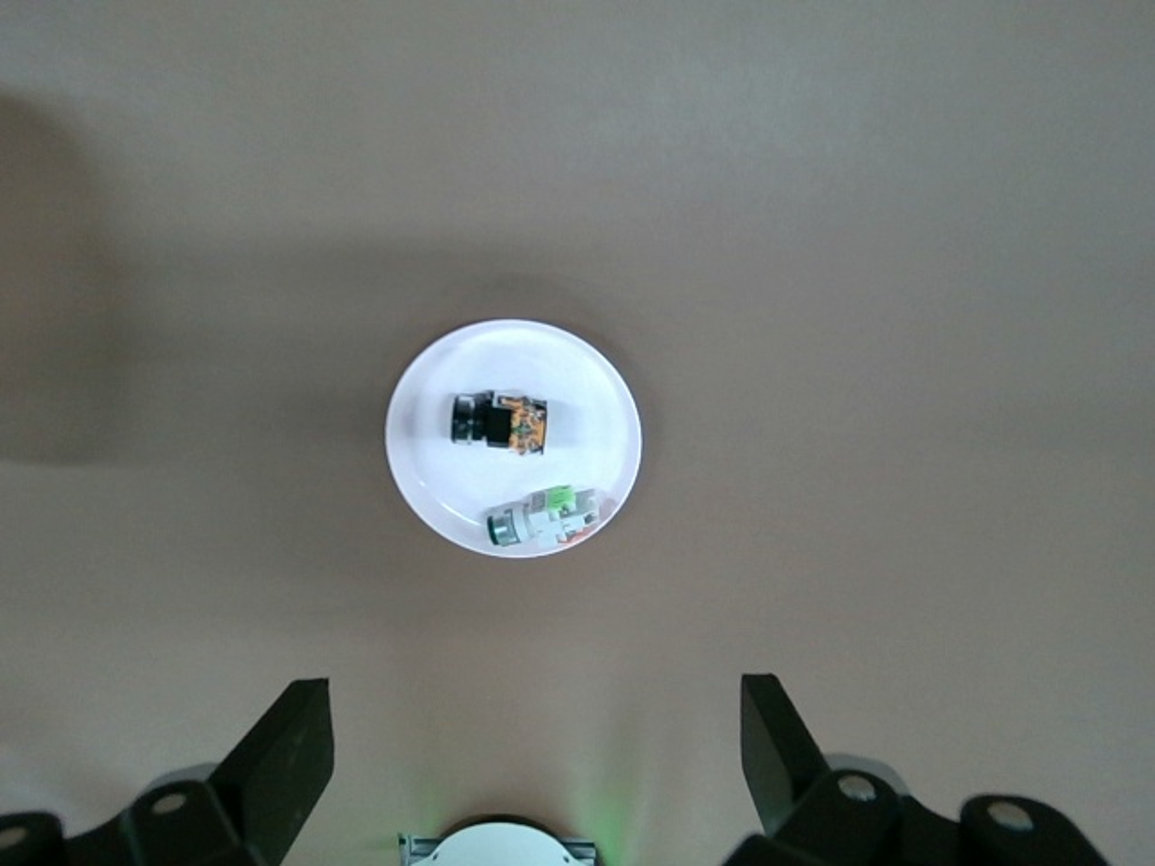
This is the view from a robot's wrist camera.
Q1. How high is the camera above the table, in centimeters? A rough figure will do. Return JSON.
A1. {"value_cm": 49}

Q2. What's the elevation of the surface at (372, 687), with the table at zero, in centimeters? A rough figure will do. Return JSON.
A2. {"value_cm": 0}

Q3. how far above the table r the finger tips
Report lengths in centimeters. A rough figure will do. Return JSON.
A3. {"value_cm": 36}

